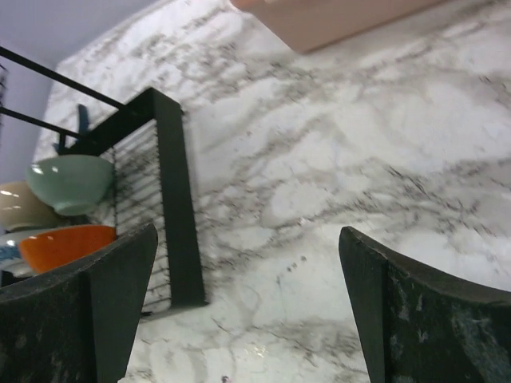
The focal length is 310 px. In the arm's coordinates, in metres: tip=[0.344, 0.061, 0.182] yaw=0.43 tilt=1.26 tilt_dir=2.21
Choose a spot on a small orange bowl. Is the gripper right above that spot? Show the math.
Small orange bowl: at (46, 250)
Where the gripper would land: (354, 264)
Offset right in the picture ≈ -0.349 m
Offset up in the picture ≈ 0.033 m
Picture right, in the arm's axes = (cos(yaw), sin(yaw)) = (cos(0.43), sin(0.43)) = (0.909, 0.417)
Picture up, in the arm's axes = (-sin(yaw), cos(yaw)) = (-0.417, 0.909)
Move = offset right × picture right + offset up × picture up = -0.349 × (0.909, 0.417) + 0.033 × (-0.417, 0.909) = (-0.331, -0.116) m
Target = tip + move = (0.344, 0.061) + (-0.331, -0.116) = (0.013, -0.055) m
Distance to move = √((-0.331)² + (-0.116)²) = 0.351 m
Lined up (within 0.02 m)? 0.351 ≥ 0.02, so no
